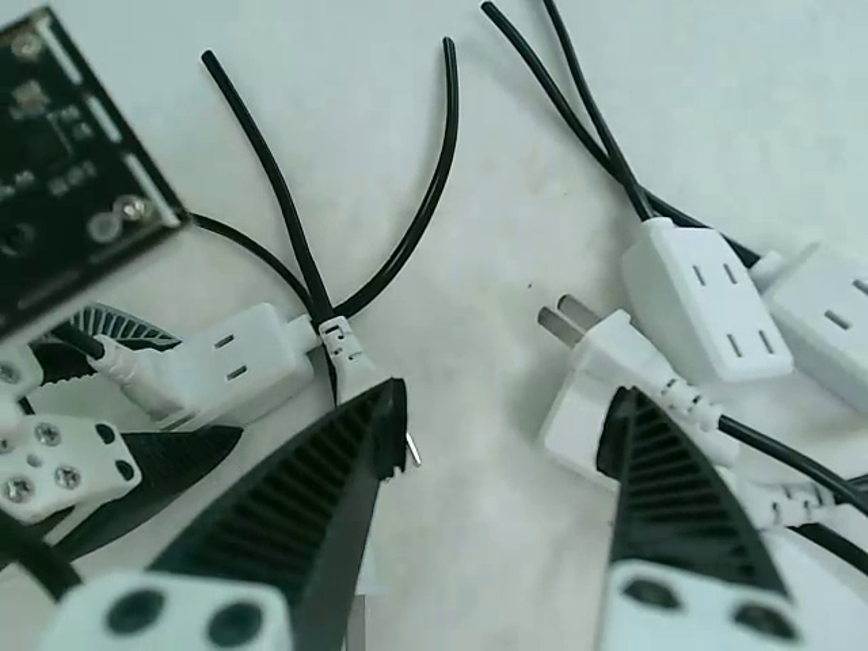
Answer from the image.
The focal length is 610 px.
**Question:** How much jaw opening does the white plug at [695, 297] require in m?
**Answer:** Around 0.033m.

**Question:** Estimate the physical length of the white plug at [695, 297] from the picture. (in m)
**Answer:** Around 0.053m.

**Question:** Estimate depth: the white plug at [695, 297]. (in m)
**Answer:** Around 0.171m.

